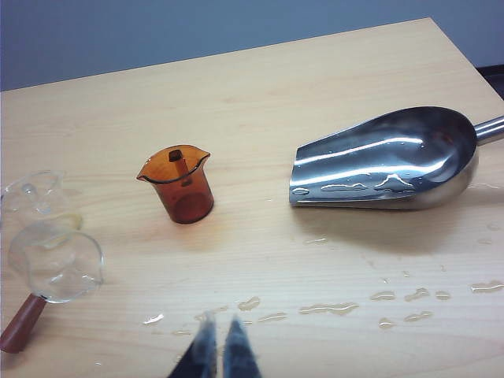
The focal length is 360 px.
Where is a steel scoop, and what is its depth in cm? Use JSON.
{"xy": [386, 161], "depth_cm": 35.1}
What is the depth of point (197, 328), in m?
0.28
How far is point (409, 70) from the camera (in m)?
0.52
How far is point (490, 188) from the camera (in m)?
0.33
